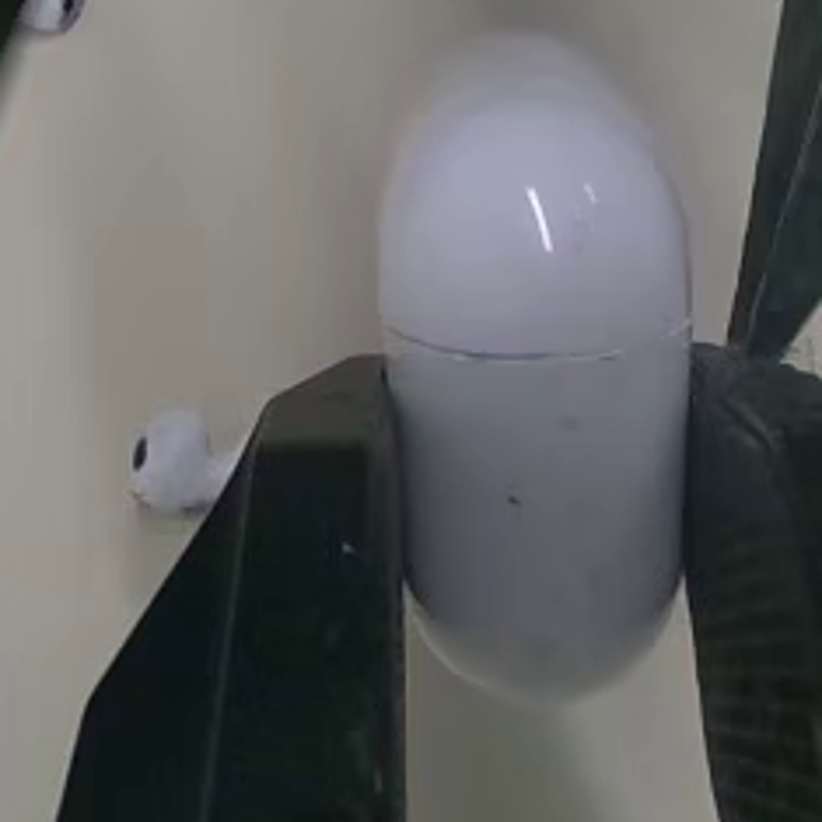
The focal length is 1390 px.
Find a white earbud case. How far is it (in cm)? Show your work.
Position in the image: (529, 390)
Opposite edges: (386, 367), (687, 367)
Size in pixels = 687 − 386 = 301 px
Actual size ≈ 1.8 cm
Distance = focal length × actual size ÷ size in pixels = 1390 × 1.8 ÷ 301 = 8.3 cm
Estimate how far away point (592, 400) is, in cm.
7.9
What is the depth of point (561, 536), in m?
0.081
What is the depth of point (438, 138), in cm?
10.0
